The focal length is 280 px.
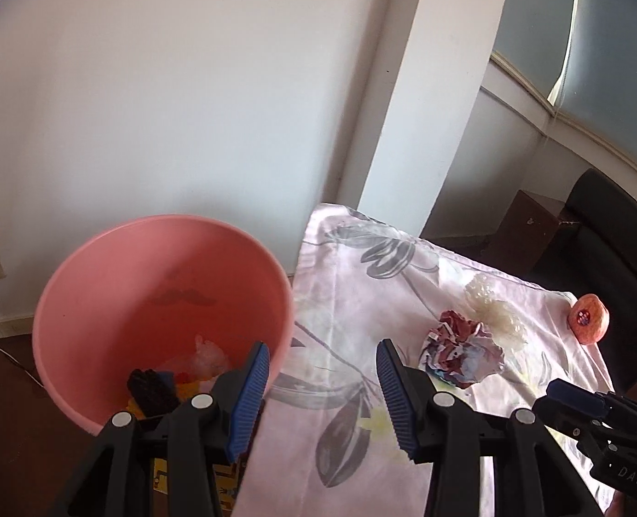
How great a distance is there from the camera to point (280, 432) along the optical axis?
0.508ft

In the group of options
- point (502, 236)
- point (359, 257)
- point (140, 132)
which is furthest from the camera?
point (502, 236)

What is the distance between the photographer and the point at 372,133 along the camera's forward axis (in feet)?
1.927

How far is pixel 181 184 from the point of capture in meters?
0.567

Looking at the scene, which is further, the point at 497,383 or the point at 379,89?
the point at 379,89

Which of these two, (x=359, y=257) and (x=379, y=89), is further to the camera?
(x=379, y=89)

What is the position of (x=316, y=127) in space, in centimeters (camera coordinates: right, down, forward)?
(-0.5, -30.7, 61.6)

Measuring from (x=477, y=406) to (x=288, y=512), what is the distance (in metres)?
0.184

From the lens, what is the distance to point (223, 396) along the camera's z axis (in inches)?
3.09

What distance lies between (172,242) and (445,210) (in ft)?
4.033

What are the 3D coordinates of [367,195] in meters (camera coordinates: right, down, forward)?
(0.118, -0.152, 0.664)

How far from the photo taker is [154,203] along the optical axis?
1.844 feet

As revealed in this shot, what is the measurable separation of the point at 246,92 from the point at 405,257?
17.89 inches

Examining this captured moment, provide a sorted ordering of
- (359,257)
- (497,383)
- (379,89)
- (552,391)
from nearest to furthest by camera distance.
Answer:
(552,391) → (497,383) → (359,257) → (379,89)

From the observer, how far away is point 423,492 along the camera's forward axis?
0.453 feet

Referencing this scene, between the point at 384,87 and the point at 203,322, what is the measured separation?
1.861 ft

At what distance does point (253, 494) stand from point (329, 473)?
0.051 m

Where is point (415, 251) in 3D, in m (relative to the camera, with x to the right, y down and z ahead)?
(0.123, -0.009, 0.345)

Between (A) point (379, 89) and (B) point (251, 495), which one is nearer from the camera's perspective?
(B) point (251, 495)

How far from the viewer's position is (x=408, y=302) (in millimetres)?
294

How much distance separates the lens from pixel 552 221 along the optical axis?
629 millimetres

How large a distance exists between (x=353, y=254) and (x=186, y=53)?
19.19 inches

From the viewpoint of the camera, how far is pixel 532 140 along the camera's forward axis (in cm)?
112.4
